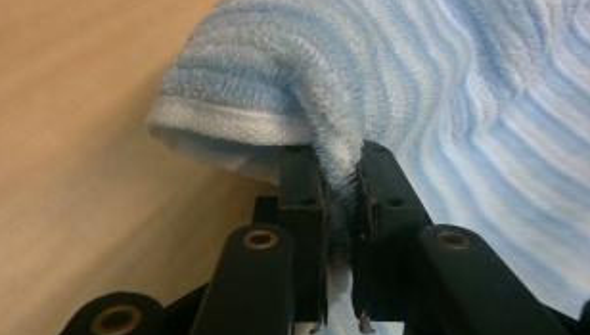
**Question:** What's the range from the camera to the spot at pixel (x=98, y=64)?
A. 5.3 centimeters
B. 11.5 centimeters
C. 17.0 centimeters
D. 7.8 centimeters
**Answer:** C. 17.0 centimeters

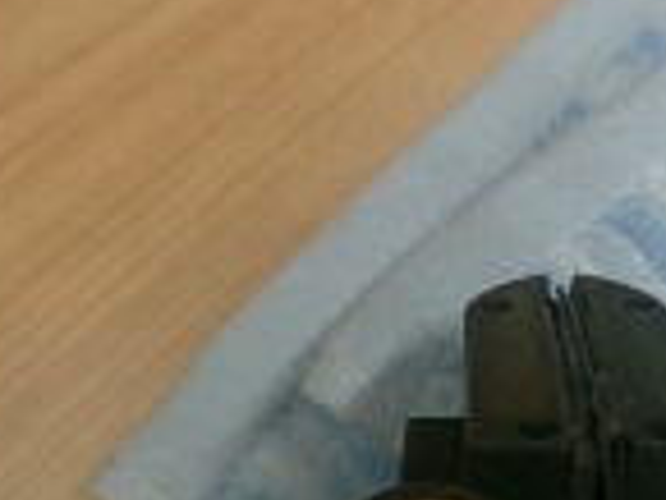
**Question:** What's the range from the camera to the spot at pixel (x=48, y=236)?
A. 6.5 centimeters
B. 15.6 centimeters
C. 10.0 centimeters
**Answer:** B. 15.6 centimeters

